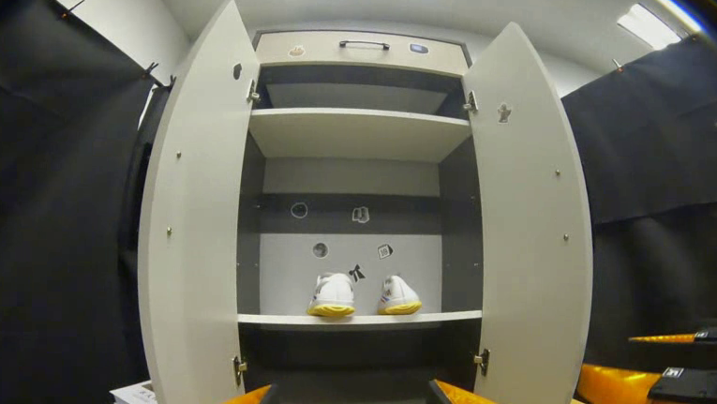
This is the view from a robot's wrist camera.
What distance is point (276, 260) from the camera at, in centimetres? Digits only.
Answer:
73.1
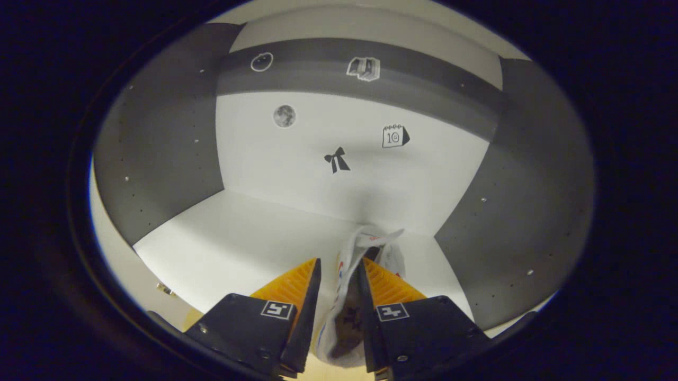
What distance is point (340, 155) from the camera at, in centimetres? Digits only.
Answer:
25.4
